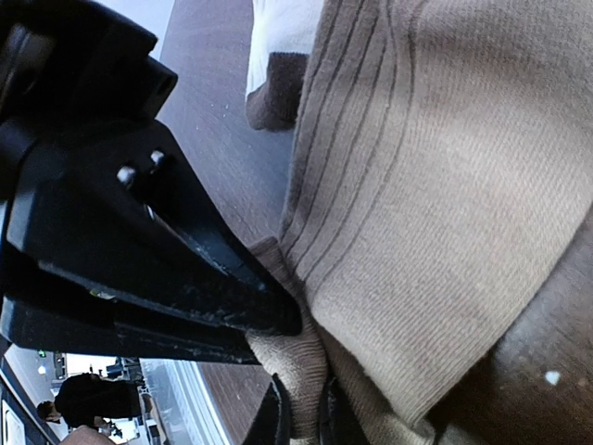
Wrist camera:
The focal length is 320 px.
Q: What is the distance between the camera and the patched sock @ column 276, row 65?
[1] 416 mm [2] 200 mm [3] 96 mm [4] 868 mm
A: [3] 96 mm
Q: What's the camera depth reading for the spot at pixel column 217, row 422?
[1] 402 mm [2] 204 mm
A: [2] 204 mm
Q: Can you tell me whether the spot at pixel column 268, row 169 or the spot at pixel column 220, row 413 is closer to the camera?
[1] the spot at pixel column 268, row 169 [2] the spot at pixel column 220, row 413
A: [1] the spot at pixel column 268, row 169
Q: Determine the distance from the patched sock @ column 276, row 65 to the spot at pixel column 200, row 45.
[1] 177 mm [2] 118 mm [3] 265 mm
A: [1] 177 mm
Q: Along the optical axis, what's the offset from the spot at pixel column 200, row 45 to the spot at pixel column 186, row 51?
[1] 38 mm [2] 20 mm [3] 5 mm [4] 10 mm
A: [1] 38 mm
